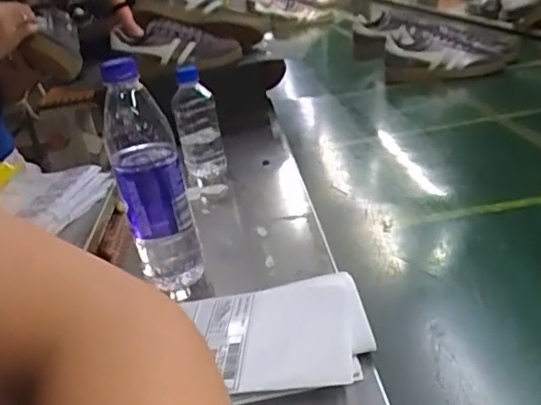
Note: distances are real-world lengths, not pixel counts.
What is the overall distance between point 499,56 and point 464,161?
0.410 m

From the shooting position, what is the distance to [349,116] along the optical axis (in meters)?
1.205

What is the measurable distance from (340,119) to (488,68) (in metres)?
0.369

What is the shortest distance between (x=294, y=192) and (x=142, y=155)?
0.384 metres

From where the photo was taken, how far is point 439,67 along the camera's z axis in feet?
4.379

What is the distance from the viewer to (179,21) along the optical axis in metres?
1.298

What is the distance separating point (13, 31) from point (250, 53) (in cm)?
45.7

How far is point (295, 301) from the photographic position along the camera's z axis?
0.532 m

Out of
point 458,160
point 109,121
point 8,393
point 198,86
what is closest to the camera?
point 8,393

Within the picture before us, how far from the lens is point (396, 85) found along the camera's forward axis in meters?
1.283

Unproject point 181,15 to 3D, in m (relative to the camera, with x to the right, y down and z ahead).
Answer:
(-0.191, -0.402, 1.290)

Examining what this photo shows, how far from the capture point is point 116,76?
0.538 meters

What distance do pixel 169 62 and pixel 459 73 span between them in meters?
0.613

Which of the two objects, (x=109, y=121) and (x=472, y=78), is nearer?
(x=109, y=121)

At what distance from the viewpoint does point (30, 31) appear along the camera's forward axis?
3.066ft

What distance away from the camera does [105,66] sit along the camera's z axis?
528 millimetres

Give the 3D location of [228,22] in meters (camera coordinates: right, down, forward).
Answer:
(-0.088, -0.381, 1.260)

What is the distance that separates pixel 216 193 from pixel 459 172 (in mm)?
451

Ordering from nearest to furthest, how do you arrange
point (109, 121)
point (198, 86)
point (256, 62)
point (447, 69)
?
point (109, 121) → point (198, 86) → point (256, 62) → point (447, 69)

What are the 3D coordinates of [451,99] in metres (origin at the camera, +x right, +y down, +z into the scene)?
(0.385, -0.220, 1.253)

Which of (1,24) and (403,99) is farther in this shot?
(403,99)

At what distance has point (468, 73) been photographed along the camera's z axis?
4.337ft

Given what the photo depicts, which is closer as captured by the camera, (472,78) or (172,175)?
(172,175)
